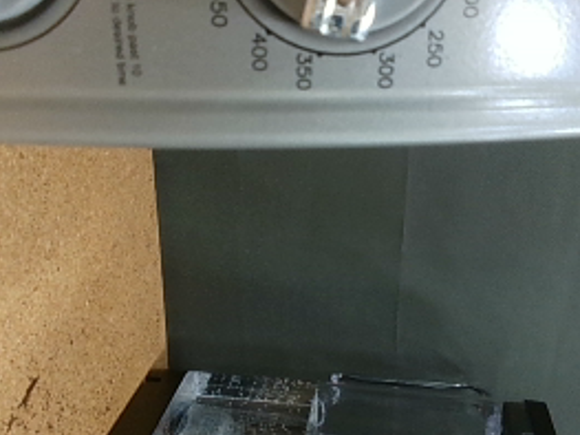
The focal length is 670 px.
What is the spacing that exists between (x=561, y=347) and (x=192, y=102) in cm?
48.2

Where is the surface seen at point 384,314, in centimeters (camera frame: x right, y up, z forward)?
(7.6, -7.8, 54.2)

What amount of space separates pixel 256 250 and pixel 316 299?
0.206ft

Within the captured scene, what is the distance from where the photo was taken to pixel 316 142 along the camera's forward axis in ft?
0.402

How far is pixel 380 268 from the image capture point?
523 mm

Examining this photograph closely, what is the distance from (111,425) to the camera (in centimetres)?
48.0

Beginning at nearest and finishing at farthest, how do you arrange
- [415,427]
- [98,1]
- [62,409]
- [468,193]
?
[98,1]
[62,409]
[468,193]
[415,427]

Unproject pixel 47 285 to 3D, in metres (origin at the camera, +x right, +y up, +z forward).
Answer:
(-0.132, -0.037, 0.379)

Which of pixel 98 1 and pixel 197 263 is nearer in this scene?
pixel 98 1

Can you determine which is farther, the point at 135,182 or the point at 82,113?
the point at 135,182

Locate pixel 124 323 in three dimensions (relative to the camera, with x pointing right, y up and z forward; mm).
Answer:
(-118, -75, 491)

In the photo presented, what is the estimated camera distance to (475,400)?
1.827 feet

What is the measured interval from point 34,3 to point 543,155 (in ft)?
1.329

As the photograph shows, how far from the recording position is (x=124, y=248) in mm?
480

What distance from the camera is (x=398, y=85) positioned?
119mm

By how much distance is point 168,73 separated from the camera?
0.384 feet

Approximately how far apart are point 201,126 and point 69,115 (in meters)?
0.023

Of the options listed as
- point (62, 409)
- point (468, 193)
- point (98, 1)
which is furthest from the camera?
point (468, 193)

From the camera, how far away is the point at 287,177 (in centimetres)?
50.7

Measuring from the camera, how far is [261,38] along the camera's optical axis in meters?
0.114

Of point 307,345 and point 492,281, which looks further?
point 307,345

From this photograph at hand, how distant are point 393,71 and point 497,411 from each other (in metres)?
0.492

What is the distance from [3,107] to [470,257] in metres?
0.427
